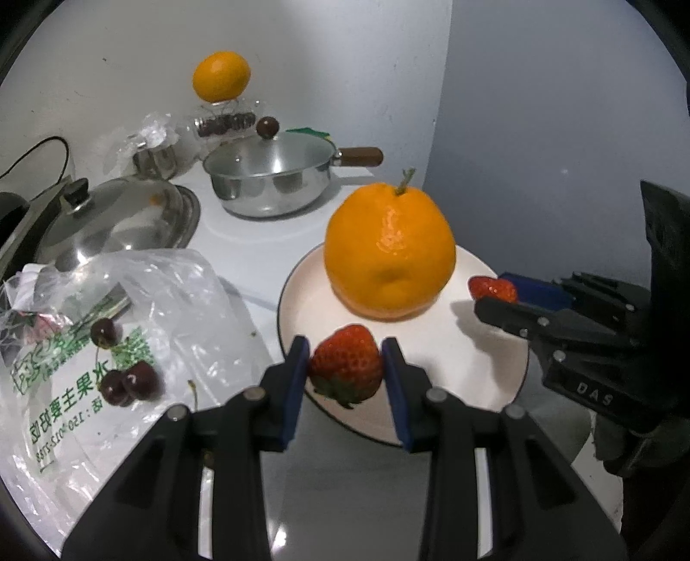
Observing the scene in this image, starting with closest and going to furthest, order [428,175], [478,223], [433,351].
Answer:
[433,351] < [478,223] < [428,175]

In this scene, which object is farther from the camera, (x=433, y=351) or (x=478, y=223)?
(x=478, y=223)

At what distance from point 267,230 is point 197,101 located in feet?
1.247

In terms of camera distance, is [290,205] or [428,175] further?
[428,175]

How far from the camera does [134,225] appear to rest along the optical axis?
22.0cm

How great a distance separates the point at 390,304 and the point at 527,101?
36.2 cm

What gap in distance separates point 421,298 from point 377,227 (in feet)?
0.176

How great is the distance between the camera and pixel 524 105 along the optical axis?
25.0 cm

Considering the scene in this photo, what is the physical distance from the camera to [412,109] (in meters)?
0.585

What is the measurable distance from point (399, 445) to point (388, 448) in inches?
1.39

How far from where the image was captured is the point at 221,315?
0.145 m

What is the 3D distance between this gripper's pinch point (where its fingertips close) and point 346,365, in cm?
3.0

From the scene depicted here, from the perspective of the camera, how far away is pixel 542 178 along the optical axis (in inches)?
10.88

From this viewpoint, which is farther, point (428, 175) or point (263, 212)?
point (428, 175)

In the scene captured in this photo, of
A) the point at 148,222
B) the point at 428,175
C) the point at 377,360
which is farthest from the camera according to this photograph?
the point at 428,175

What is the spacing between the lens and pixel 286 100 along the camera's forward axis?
464 millimetres

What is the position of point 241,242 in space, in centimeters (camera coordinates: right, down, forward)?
(-10.9, -3.9, 26.6)

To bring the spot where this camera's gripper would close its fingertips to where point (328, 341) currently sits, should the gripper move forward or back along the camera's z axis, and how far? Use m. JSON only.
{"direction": "back", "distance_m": 0.021}

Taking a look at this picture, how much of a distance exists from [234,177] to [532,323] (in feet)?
0.922

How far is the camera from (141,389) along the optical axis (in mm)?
128

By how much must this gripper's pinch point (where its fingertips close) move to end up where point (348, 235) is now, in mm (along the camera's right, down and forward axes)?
(3, -61, 27)

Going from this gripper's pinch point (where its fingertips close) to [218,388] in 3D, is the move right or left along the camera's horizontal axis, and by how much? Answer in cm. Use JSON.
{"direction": "left", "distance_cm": 6.4}

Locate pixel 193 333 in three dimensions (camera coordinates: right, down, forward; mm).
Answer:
(-85, 31, 130)

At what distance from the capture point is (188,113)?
0.390 metres

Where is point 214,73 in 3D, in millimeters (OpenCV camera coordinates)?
(-186, -298, 262)

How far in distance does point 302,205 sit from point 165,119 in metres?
0.314

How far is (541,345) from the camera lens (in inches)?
4.14
